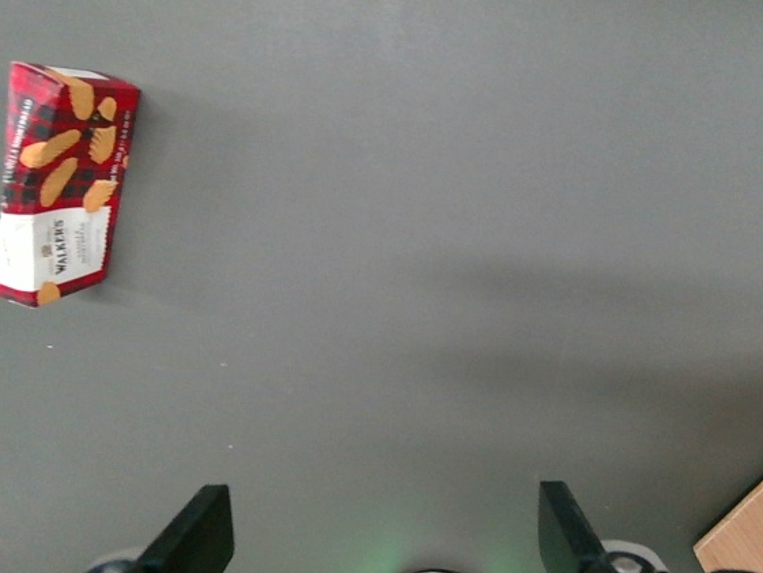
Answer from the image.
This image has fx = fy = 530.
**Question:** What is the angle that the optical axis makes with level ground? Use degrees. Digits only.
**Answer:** 70

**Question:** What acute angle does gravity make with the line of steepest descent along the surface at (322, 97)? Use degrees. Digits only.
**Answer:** 90

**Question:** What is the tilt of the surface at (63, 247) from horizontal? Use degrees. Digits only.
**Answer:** 85

